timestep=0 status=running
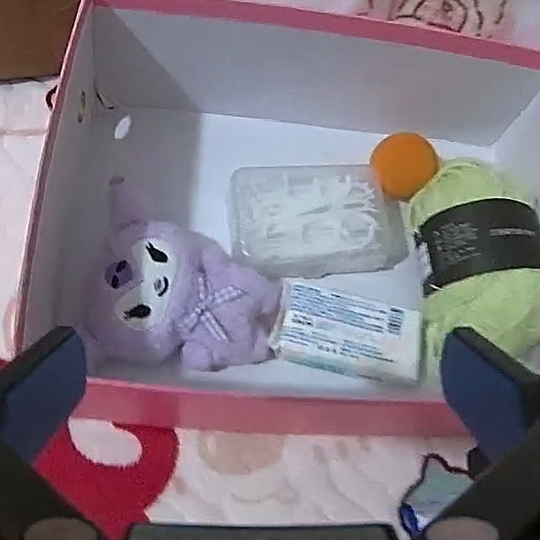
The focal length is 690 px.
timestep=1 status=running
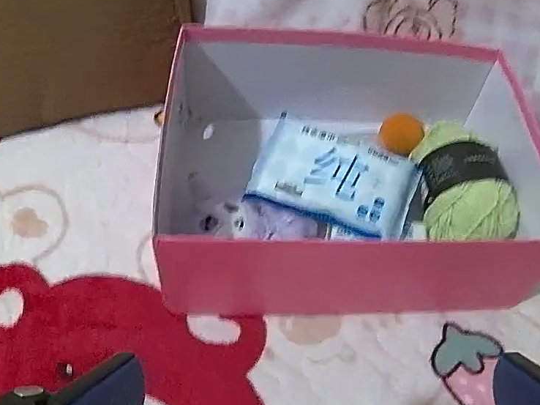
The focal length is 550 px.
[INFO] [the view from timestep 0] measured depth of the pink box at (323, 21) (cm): 35.7
